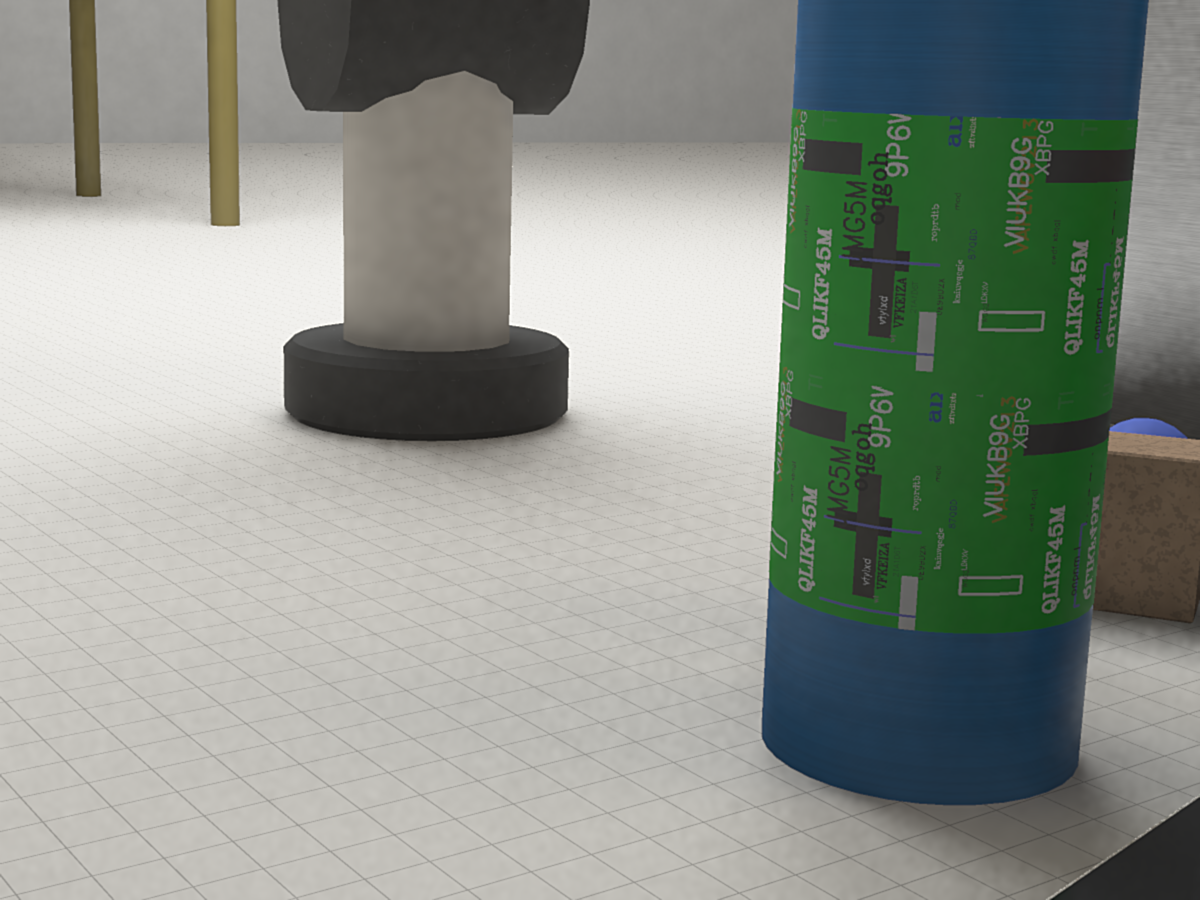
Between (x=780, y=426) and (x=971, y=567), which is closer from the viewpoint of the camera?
(x=971, y=567)

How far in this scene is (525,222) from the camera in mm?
1804

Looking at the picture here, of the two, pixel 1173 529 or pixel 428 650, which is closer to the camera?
pixel 428 650

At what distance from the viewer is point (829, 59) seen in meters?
0.370

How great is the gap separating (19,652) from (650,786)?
0.185 metres

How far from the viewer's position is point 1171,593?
52.1 cm

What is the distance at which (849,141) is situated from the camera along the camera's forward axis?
36.8cm

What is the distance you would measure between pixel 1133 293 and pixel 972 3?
16.23 inches

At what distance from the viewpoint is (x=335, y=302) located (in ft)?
3.821

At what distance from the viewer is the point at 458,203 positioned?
749 mm

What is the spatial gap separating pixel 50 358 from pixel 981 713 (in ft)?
2.177

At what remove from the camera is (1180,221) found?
2.268 feet

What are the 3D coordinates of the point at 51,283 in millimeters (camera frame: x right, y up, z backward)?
(-384, 117, -1220)

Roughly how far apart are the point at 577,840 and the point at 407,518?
26.7cm

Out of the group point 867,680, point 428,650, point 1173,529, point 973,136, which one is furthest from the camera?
point 1173,529

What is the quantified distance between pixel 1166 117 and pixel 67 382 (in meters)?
0.522

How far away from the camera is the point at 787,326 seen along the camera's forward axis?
39.5 cm

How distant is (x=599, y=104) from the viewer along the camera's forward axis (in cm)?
379.7

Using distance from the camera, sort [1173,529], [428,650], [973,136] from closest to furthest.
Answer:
1. [973,136]
2. [428,650]
3. [1173,529]

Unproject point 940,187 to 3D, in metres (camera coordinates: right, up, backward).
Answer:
(0.070, 0.054, -0.359)

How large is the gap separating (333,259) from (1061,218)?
1.106 m

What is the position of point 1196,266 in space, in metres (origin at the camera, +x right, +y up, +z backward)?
(0.239, 0.073, -0.696)

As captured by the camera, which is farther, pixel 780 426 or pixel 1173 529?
pixel 1173 529
